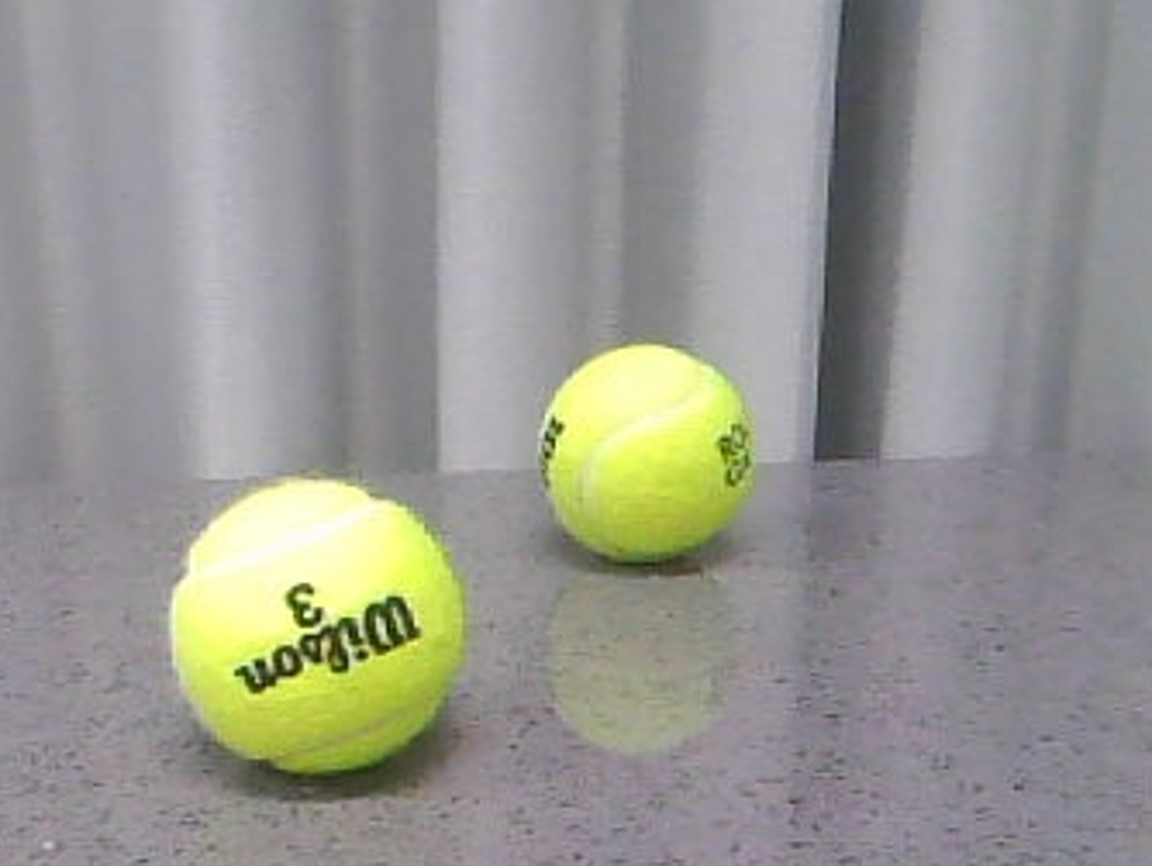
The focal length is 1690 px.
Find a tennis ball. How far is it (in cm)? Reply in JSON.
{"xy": [319, 612], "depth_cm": 36.5}
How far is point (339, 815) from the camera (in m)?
0.377
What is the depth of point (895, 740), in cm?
40.7
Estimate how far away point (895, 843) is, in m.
0.357
